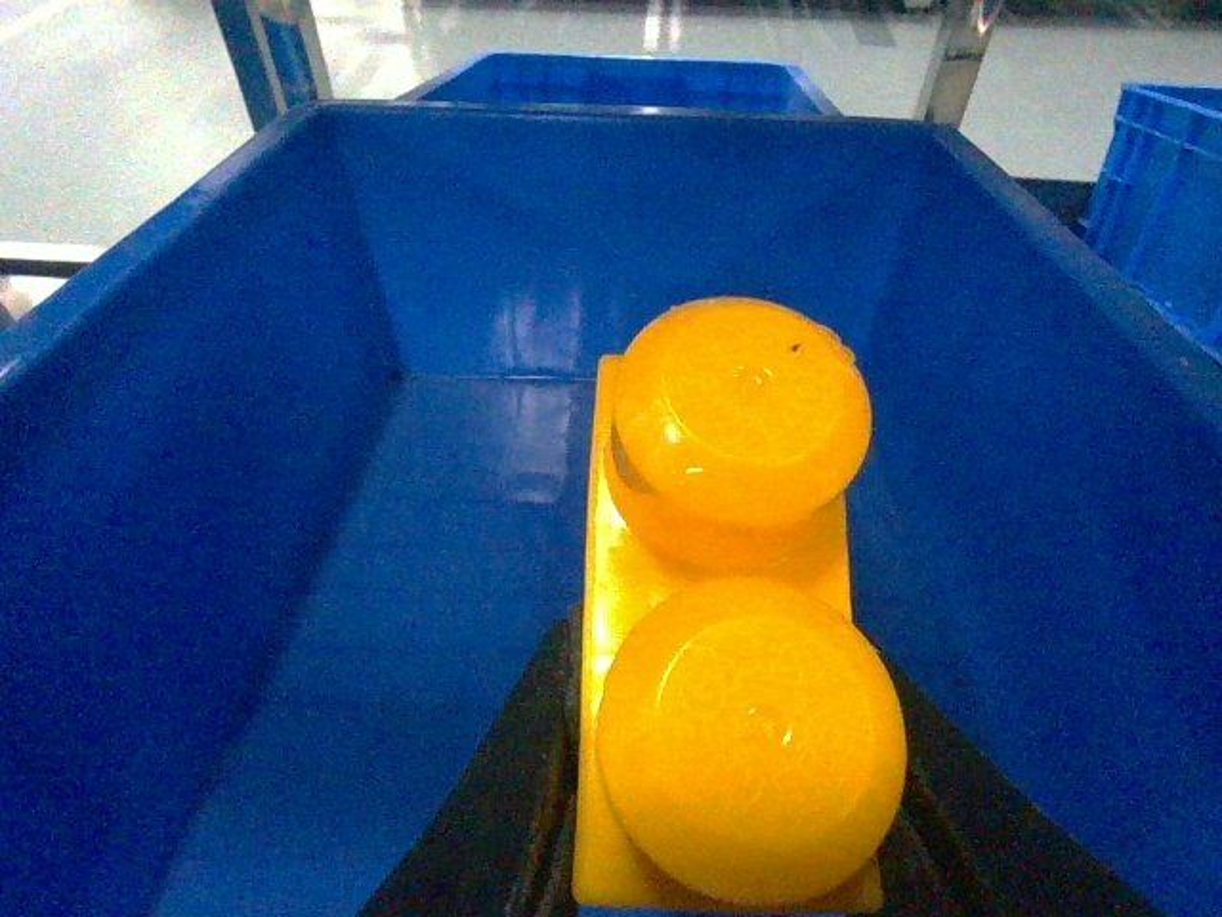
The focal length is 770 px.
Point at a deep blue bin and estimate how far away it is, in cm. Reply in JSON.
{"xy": [506, 77], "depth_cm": 80.7}
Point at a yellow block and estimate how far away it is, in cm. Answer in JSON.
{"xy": [739, 778], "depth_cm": 6.2}
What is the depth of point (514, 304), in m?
0.47
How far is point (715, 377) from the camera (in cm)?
6.9
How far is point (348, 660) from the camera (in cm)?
34.8
